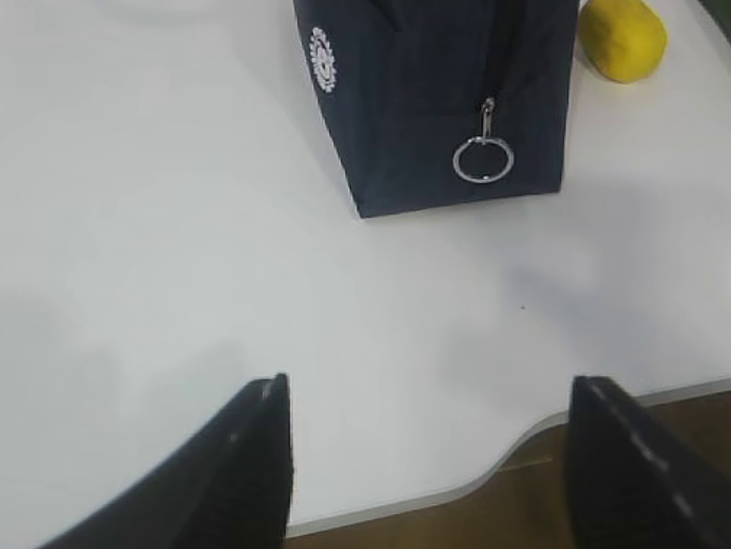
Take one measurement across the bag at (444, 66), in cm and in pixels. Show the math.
Physical size ≈ 13.4 cm
Endpoints: (311, 66), (570, 66)
Apparent size = 570 - 311 = 259 px
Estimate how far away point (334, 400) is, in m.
0.31
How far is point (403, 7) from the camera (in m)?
0.28
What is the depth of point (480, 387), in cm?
32.1
